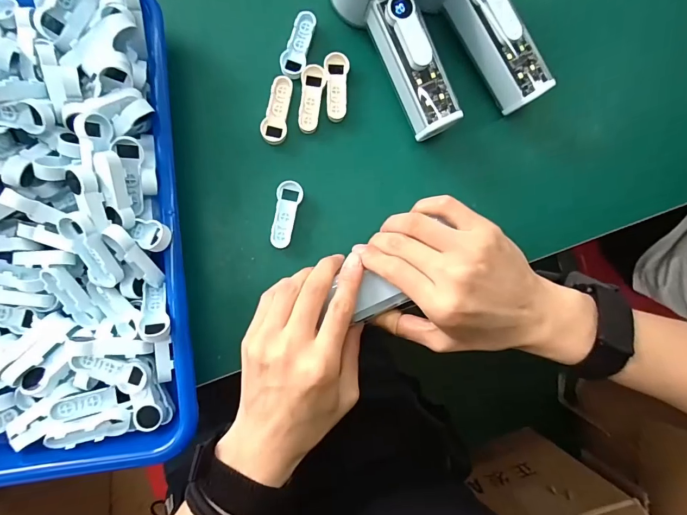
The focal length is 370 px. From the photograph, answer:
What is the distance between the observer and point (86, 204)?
229 millimetres

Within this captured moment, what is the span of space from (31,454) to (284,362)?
0.631ft

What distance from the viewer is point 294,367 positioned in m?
0.211

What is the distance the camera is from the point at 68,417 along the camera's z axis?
247mm

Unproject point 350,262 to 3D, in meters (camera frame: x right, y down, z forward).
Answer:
(0.004, 0.003, 0.252)

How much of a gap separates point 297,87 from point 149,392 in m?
0.246

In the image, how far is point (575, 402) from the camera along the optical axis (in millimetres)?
1046

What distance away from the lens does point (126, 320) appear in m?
0.254

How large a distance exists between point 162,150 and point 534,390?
3.943 ft

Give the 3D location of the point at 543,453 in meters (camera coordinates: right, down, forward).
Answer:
(0.495, 0.486, 0.924)

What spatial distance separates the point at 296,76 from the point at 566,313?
0.252 m

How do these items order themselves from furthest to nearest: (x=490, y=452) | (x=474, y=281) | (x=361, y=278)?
1. (x=490, y=452)
2. (x=361, y=278)
3. (x=474, y=281)

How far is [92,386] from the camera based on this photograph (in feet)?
0.829

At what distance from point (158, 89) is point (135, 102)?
0.94 inches

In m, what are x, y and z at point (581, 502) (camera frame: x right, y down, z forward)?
(0.474, 0.488, 0.743)

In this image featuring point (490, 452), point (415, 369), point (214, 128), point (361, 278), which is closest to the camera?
point (361, 278)

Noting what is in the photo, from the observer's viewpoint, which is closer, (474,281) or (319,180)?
(474,281)

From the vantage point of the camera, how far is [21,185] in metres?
0.225

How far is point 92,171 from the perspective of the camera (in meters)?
0.227

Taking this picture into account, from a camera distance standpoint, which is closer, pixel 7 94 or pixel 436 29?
pixel 7 94

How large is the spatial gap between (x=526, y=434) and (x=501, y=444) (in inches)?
3.21

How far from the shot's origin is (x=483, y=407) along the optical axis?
1.135 meters
